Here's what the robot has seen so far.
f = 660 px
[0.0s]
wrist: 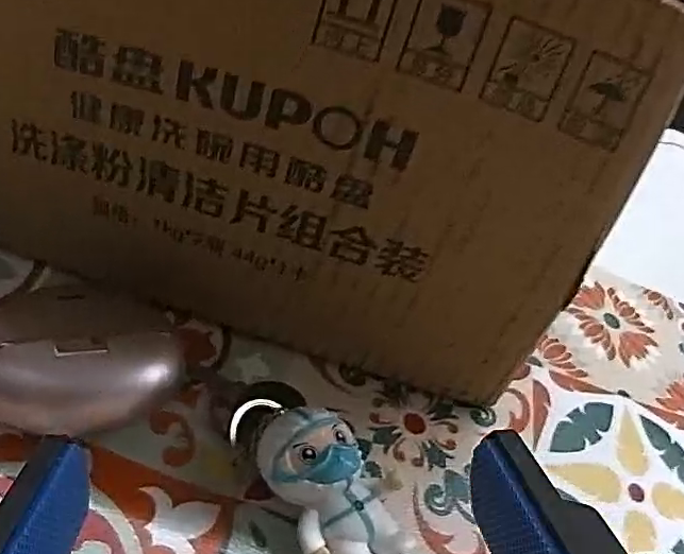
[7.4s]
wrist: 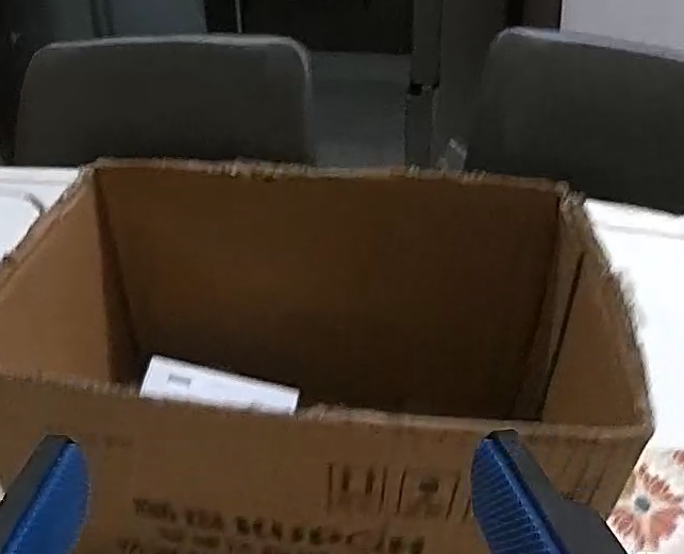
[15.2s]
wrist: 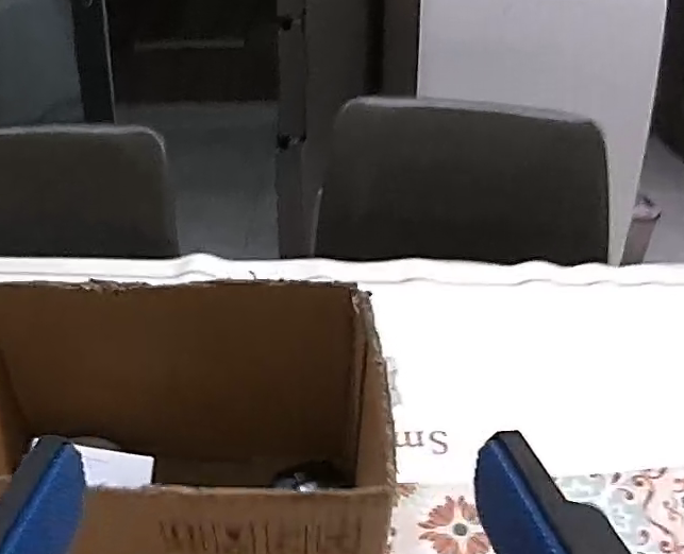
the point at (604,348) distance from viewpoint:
22 in
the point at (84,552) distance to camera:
10 in
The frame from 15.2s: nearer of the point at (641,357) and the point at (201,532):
The point at (201,532)
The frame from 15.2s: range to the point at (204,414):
16 in
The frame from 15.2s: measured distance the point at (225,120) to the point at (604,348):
113 in
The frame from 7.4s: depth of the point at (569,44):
28 in
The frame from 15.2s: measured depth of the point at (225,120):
125 in
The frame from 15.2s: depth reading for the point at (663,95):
130 in
